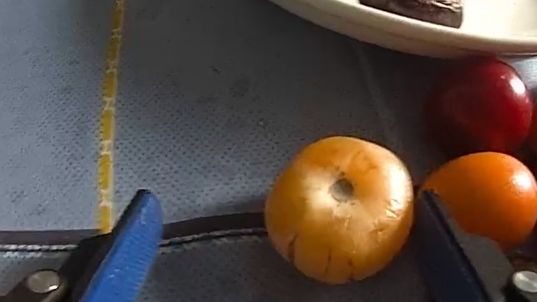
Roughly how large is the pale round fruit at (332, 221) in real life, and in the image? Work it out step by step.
Actual size: about 4.2 cm
Endpoints: (295, 266), (390, 151)
Apparent size = sqrt((390 - 295)^2 + (266 - 151)^2) = 149 px
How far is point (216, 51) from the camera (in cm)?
18.4
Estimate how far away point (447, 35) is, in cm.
13.6
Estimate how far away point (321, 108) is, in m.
0.166
